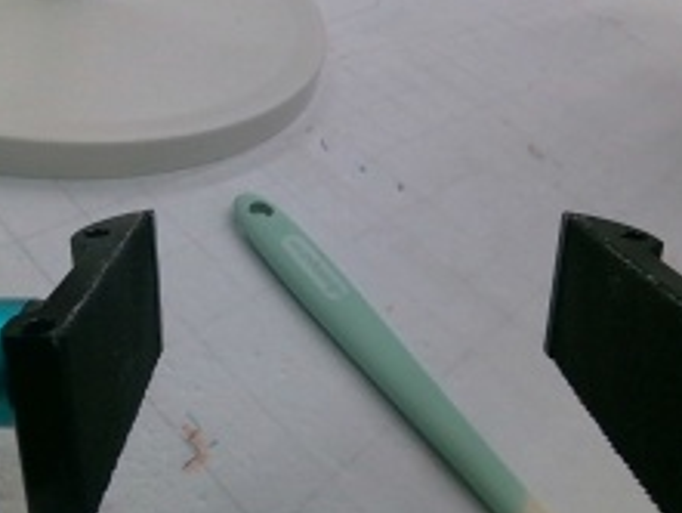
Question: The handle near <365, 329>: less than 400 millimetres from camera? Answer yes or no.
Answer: Yes

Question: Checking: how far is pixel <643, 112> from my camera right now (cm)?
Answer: 33.2

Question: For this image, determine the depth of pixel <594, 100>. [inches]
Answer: 12.8

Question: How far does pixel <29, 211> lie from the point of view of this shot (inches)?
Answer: 6.8

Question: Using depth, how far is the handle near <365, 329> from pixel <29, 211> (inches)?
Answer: 3.7

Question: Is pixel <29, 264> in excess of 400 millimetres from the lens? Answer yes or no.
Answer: No

